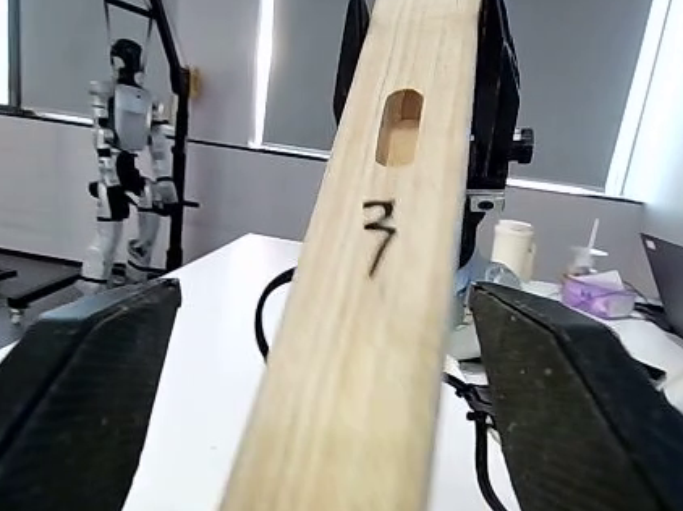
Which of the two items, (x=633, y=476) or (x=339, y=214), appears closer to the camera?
(x=633, y=476)

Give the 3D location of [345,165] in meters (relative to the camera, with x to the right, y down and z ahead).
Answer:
(0.001, -0.024, 0.129)

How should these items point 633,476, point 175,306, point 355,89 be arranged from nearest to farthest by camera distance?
1. point 633,476
2. point 175,306
3. point 355,89

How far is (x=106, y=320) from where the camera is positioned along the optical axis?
7.0 cm

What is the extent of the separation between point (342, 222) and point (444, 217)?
24 millimetres

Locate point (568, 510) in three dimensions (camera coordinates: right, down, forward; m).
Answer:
(0.030, 0.033, 0.064)

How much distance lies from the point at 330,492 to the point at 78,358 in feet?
0.143

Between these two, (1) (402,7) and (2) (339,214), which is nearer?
(2) (339,214)

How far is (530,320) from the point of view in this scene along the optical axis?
77 mm

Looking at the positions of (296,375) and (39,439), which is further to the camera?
(296,375)

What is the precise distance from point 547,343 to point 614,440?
1.8cm

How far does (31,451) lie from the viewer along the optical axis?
0.055 meters

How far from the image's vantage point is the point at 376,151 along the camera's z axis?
0.426ft

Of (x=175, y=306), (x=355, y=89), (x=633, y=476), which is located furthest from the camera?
(x=355, y=89)

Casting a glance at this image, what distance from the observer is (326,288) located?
0.105 m

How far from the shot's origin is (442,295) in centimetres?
10.1

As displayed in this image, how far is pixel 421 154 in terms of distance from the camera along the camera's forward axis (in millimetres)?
126

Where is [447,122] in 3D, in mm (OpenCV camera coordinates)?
(28, -36, 132)

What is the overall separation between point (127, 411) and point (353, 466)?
0.037 metres

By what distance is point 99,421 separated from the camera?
6.9cm

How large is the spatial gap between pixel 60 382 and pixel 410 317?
6.1 centimetres

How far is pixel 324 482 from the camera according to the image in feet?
0.263

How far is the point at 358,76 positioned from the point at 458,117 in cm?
3.7
